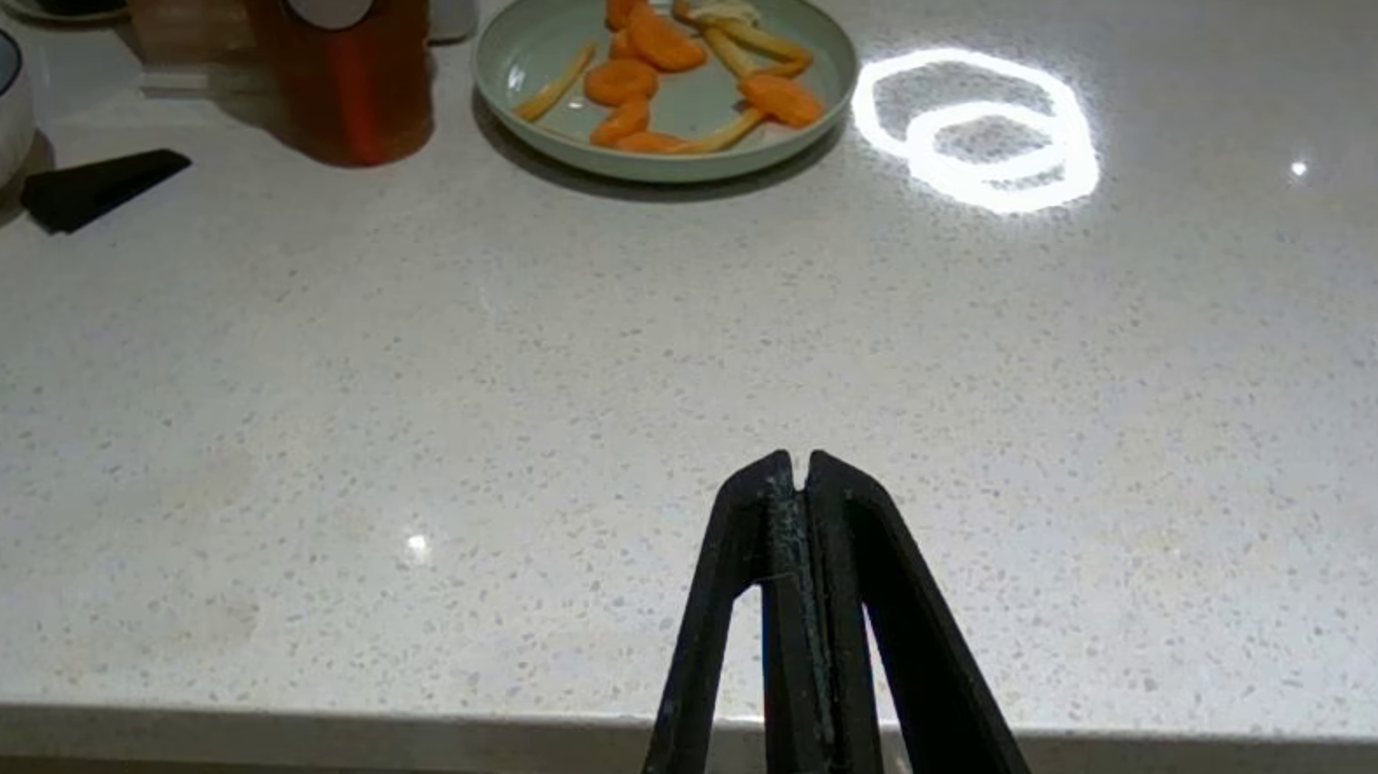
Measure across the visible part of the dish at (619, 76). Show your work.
Real size ~ 19.8 cm
Endpoints: (476, 76), (854, 76)
Size in pixels = 854 - 476 = 378 px
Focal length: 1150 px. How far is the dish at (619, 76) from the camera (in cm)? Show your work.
Depth = focal length * real size / size in pixels = 1150 * 19.8 / 378 = 60.2 cm
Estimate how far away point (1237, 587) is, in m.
0.411
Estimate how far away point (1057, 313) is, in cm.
50.5
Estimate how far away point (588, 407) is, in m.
0.456
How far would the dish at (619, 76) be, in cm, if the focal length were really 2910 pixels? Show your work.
Depth = focal length * real size / size in pixels = 2910 * 19.8 / 378 = 152.4 cm
